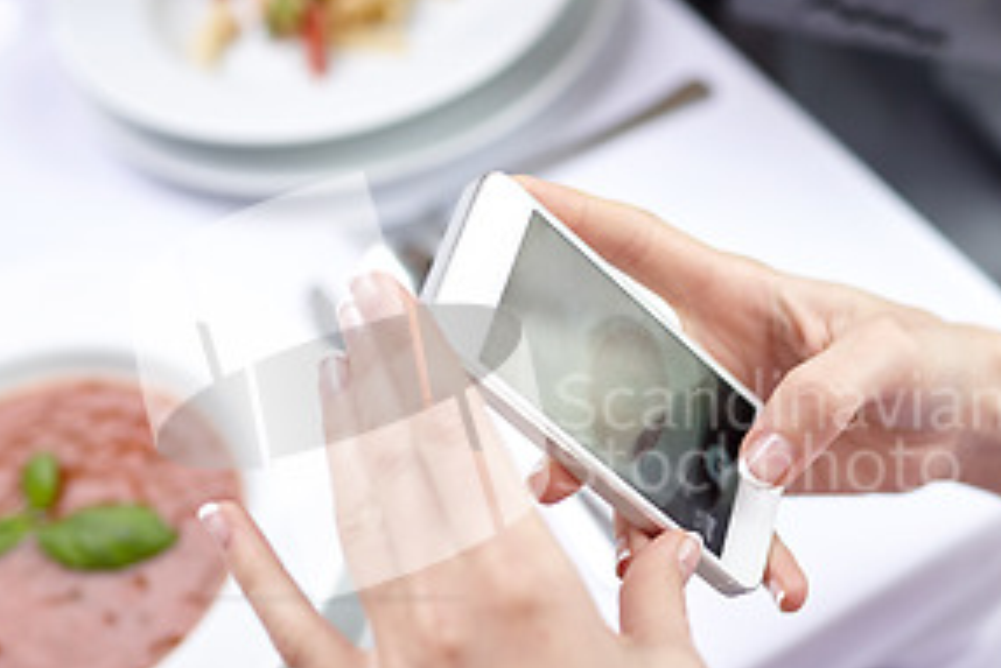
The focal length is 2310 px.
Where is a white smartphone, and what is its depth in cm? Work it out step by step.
Pixel: (600, 379)
Endpoints: (456, 211), (764, 568)
Size in pixels = sqrt((764 - 456)^2 + (568 - 211)^2) = 472 px
Real size: about 12.6 cm
Depth = focal length * real size / size in pixels = 2310 * 12.6 / 472 = 61.7 cm
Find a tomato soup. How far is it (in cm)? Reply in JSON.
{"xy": [19, 592], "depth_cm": 70.7}
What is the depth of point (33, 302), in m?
0.782
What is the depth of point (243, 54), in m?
0.884
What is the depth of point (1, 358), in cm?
76.9
